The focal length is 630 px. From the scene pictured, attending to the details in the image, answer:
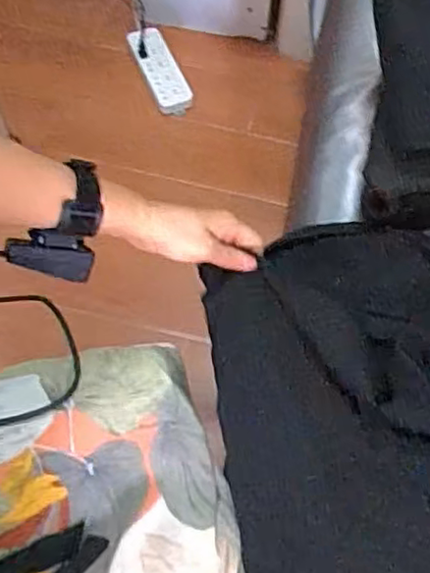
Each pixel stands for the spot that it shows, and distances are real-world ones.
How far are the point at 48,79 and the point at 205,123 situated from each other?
42.9 cm

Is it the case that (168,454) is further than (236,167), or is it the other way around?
(236,167)

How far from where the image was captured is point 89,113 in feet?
4.91

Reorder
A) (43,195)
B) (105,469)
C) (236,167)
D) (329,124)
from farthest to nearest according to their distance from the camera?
(236,167)
(329,124)
(105,469)
(43,195)

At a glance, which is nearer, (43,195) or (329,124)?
(43,195)

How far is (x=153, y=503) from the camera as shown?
567 mm

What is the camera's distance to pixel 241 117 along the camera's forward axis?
1.37 meters

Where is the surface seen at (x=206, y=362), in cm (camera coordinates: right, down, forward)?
(-1.2, 12.8, 115.0)

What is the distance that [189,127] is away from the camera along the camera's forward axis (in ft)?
4.62

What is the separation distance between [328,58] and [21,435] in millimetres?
590

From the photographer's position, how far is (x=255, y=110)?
1364 millimetres

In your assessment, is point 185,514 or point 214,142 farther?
point 214,142

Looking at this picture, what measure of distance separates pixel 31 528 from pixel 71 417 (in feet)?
0.28

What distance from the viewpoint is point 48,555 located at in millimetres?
559

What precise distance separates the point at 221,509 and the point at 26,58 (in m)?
1.30

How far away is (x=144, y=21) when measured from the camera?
1.44 metres

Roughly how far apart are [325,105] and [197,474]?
1.430 feet

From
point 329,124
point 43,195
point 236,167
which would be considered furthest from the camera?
point 236,167

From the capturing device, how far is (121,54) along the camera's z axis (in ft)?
4.73

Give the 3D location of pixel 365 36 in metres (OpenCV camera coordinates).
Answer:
(0.191, -0.318, 0.758)

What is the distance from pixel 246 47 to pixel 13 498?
1.17 metres

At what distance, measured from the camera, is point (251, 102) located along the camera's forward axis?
4.528 ft

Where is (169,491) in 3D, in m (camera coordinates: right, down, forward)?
(-0.036, 0.168, 0.567)
